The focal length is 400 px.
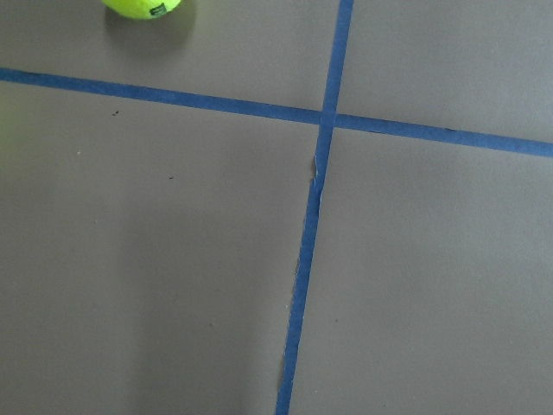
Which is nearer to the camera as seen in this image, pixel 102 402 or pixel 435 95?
pixel 435 95

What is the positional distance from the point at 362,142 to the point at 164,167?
0.148 metres

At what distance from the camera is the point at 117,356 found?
1.008ft

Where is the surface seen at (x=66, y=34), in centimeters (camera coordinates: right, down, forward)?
(-16.1, -13.1, 30.3)

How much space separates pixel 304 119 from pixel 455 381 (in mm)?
221

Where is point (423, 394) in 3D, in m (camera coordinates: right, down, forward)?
(0.107, 0.138, 0.292)

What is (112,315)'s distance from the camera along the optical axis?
1.006 ft

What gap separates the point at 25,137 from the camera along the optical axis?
30.7 cm

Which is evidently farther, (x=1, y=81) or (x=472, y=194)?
(x=1, y=81)

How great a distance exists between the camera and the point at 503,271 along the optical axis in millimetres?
287

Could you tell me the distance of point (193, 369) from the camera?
11.95 inches

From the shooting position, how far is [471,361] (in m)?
0.290

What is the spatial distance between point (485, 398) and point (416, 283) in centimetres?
9.8

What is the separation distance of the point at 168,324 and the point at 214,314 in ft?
0.121

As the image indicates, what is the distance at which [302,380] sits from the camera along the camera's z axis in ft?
0.978

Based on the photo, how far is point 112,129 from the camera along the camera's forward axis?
0.303 m

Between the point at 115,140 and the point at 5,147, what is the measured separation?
0.088m

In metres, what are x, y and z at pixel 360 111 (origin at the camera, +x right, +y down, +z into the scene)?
(0.060, -0.069, 0.290)

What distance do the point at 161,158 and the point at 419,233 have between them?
0.199 meters

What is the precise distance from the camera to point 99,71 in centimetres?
30.2
